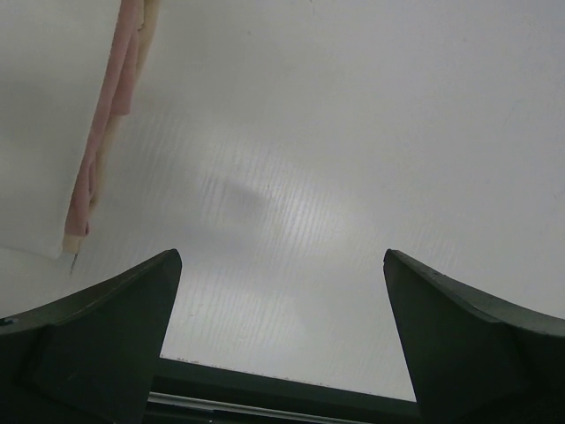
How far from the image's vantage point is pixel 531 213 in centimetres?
31.6

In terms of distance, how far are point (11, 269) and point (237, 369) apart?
162 mm

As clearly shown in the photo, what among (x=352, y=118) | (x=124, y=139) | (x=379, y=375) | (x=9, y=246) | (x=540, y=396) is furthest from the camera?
(x=379, y=375)

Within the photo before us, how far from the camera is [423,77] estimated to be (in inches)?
10.46

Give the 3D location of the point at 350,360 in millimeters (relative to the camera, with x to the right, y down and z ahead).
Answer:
(54, 118, 284)

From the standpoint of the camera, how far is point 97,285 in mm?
104

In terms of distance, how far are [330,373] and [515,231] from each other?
0.689 feet

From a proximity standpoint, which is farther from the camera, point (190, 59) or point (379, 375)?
point (379, 375)

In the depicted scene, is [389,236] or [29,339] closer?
[29,339]

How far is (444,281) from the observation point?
4.12 inches

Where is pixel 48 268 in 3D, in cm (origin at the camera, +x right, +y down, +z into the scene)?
(-14.7, 3.2, 21.3)

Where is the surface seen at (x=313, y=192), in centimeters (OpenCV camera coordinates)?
(2.1, -1.9, 25.4)

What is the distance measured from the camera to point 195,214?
0.233 m

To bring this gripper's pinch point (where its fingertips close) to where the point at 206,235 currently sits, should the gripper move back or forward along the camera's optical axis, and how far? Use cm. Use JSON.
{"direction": "forward", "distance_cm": 8.8}

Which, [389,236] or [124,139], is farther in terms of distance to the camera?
[389,236]

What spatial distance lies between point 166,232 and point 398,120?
190 mm

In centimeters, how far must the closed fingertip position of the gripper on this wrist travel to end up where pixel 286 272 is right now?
11.1

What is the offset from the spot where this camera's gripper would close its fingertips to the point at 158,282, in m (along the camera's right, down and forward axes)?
(-0.044, 0.006, -0.025)

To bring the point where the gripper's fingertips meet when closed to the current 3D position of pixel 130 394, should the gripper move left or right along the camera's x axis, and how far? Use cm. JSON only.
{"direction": "left", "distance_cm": 4.5}

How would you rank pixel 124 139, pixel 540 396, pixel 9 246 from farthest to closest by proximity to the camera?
pixel 124 139 > pixel 9 246 > pixel 540 396

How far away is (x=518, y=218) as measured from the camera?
313 millimetres

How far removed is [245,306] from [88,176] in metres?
0.137

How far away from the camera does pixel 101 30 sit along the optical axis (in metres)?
0.143

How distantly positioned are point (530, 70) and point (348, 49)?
0.560 feet

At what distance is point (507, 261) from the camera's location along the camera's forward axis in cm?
31.6

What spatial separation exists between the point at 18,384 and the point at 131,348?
1.70 inches

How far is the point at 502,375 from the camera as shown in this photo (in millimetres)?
69
